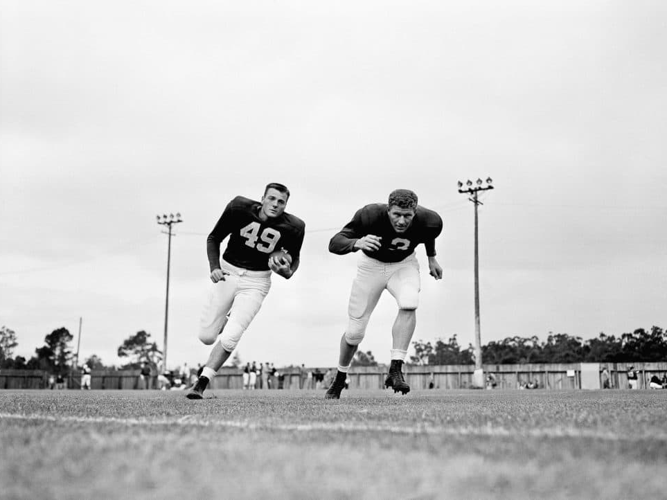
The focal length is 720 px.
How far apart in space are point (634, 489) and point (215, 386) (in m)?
53.0

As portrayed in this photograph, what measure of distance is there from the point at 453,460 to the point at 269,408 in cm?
334

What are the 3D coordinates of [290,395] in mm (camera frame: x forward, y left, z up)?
(12959, 775, -2630)

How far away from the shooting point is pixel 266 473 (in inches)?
79.7

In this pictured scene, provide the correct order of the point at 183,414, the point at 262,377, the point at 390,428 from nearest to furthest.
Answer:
the point at 390,428 → the point at 183,414 → the point at 262,377

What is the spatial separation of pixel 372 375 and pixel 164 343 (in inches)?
544

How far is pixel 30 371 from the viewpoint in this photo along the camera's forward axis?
54.4 meters

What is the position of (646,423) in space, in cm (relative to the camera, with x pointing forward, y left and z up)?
(342, -149, -82)

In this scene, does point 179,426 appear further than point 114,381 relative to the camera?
No

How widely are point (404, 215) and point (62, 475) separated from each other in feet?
17.7

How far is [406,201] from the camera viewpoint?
7.06 meters

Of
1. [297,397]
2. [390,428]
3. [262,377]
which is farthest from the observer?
[262,377]

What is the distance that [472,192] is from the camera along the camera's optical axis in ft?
133

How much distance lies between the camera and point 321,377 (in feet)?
146

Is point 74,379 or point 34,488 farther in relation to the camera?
point 74,379

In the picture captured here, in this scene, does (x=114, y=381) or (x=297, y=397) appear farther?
(x=114, y=381)

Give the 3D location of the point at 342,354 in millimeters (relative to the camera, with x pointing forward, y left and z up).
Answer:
(8250, -103, -1205)

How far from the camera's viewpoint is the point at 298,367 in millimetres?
49963

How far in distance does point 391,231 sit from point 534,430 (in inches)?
174

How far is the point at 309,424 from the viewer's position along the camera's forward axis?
11.8 ft

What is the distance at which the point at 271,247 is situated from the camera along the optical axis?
808cm

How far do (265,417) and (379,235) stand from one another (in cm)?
358

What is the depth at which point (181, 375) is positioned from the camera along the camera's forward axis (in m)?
41.9
